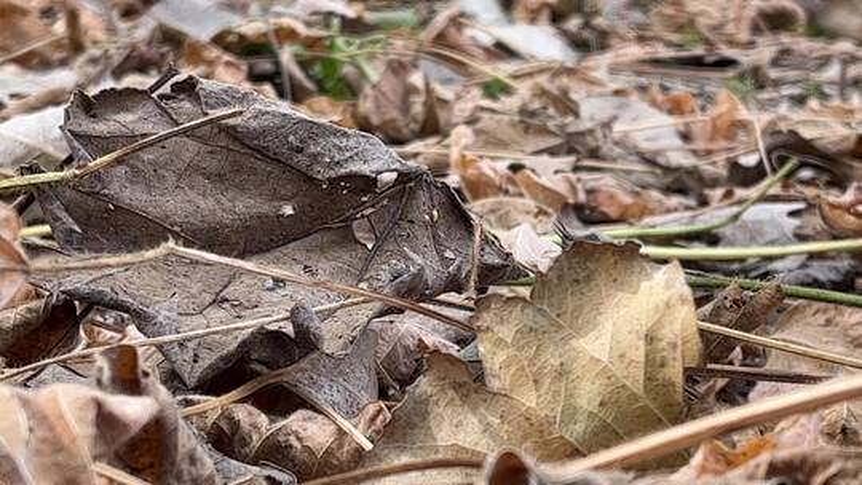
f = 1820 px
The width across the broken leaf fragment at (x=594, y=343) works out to 4.8 cm.
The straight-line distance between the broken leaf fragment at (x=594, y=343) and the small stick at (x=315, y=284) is 6.6 cm.
